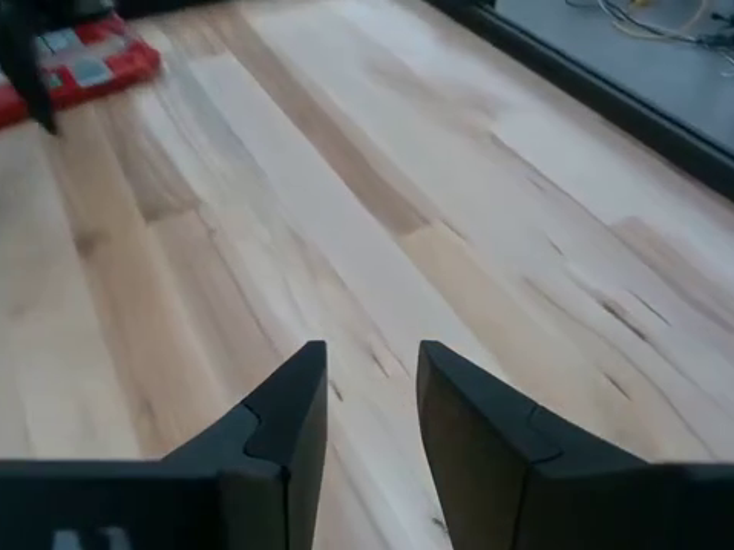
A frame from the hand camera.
the spot at <54, 172> depth from viewpoint - 33.1 centimetres
depth to the spot at <245, 94> - 40.7 centimetres
distance between the spot at <716, 256> and the spot at <54, 172> - 44.0 centimetres
Euclidean the spot at <245, 94>–the spot at <509, 296> - 26.9 centimetres
the spot at <678, 85>–the spot at <239, 166> distance - 244.2 centimetres
distance from camera to the spot at <509, 296> - 29.3 centimetres
the spot at <678, 85> camera distance - 221.2 centimetres
the spot at <716, 256> range from camera - 32.6 centimetres
